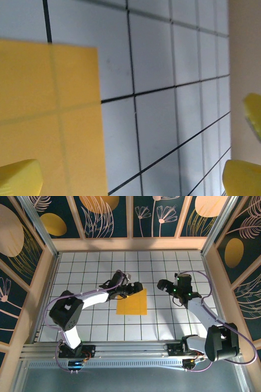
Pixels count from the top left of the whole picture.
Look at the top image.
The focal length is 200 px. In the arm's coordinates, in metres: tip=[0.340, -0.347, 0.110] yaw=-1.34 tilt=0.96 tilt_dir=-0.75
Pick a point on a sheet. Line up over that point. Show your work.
Sheet: pixel (29, 116)
Where the gripper would land: (38, 141)
Offset right in the picture ≈ -0.006 m
Offset up in the picture ≈ 0.021 m
Picture right, in the arm's axes = (cos(yaw), sin(yaw)) = (cos(-1.34), sin(-1.34)) = (0.229, -0.973)
Picture up, in the arm's axes = (-sin(yaw), cos(yaw)) = (0.973, 0.229)
Move = offset right * picture right + offset up * picture up = -0.006 * (0.229, -0.973) + 0.021 * (0.973, 0.229) = (0.019, 0.011) m
New position = tip + move = (0.340, -0.347) + (0.019, 0.011) = (0.359, -0.336) m
Length of the move = sqrt(0.019^2 + 0.011^2) = 0.022 m
Lined up to begin with (within 0.02 m)? 0.022 >= 0.02, so no
